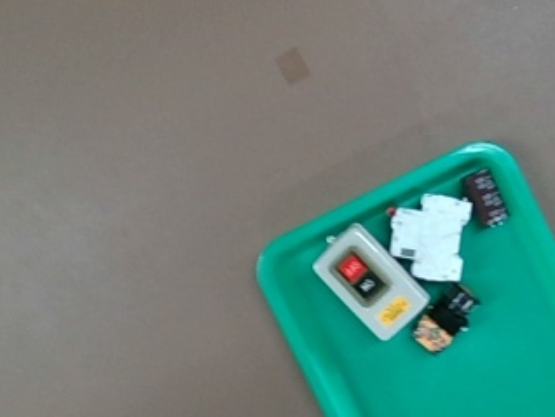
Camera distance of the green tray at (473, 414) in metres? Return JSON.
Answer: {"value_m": 0.636}
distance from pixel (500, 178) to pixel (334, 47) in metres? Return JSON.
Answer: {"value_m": 0.198}
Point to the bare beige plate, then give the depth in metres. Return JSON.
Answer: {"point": null, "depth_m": null}
